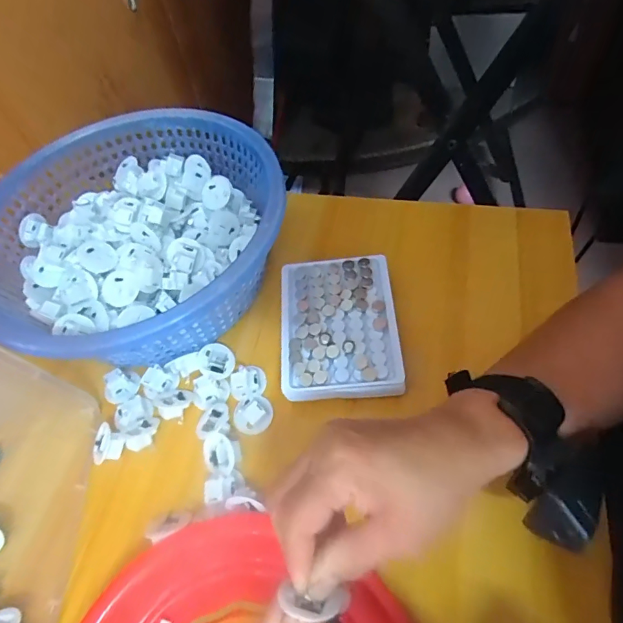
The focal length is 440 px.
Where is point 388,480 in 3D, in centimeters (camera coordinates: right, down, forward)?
(3.8, 8.4, 22.0)

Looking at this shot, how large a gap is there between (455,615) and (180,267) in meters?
0.333

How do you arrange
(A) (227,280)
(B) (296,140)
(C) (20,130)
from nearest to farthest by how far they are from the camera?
(A) (227,280) < (C) (20,130) < (B) (296,140)

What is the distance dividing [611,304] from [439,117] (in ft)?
3.271

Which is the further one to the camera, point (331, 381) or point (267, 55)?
point (267, 55)

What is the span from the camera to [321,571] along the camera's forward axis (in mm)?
228

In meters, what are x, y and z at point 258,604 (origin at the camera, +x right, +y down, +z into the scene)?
(-0.035, 0.197, 0.297)

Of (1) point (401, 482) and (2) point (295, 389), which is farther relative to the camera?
(2) point (295, 389)

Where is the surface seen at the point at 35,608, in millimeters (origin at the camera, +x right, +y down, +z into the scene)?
(-192, 207, 309)

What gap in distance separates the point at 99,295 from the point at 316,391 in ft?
0.690

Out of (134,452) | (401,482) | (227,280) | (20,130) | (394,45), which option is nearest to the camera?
(401,482)

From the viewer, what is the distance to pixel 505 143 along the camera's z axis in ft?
3.702

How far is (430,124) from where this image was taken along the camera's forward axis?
1192 mm

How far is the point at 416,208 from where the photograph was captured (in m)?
0.477

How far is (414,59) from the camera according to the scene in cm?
98.9

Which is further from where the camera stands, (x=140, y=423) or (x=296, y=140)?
(x=296, y=140)

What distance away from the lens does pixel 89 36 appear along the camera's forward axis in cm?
57.9

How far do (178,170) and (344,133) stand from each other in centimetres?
85.4

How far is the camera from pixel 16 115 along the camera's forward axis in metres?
0.484

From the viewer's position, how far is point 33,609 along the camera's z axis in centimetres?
30.8

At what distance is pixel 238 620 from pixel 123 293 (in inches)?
10.56

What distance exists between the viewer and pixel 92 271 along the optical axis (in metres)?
0.392

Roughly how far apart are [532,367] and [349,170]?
3.422 ft
